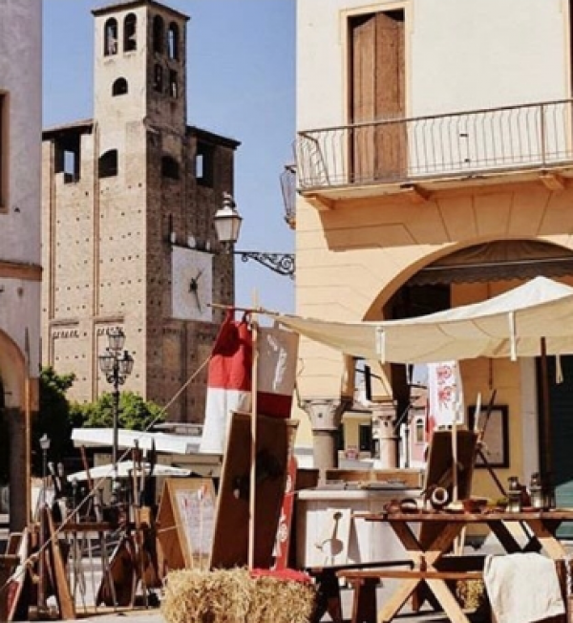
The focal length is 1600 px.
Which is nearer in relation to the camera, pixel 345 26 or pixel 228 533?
pixel 228 533

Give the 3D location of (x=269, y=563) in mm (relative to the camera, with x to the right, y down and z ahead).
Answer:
(-114, 1717, 10906)

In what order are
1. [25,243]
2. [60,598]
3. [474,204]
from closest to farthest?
[60,598] < [474,204] < [25,243]

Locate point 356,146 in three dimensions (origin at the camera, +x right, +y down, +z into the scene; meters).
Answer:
(0.85, -1.98, 19.25)

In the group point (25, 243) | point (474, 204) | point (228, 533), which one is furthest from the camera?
point (25, 243)

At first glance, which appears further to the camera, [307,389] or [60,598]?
[307,389]

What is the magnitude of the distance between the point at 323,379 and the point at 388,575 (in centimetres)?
838

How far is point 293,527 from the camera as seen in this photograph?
11648 millimetres

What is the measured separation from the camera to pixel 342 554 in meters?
11.6

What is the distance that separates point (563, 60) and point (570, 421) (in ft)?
15.2

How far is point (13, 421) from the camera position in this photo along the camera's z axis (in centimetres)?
2294

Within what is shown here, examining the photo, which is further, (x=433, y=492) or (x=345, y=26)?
(x=345, y=26)

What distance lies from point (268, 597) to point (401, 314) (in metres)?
10.9

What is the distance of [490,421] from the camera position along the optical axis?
67.5 ft

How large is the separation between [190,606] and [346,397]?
9.13 metres

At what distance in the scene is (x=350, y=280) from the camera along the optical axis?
19312mm

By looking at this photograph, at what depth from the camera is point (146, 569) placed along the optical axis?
14.6 metres

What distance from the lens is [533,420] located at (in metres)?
20.5

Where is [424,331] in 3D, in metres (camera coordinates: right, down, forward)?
(1.00, 0.14, 11.55)

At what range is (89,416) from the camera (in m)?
73.4

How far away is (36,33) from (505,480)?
943cm

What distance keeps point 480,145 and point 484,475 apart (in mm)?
4471

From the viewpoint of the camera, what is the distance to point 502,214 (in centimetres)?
1844
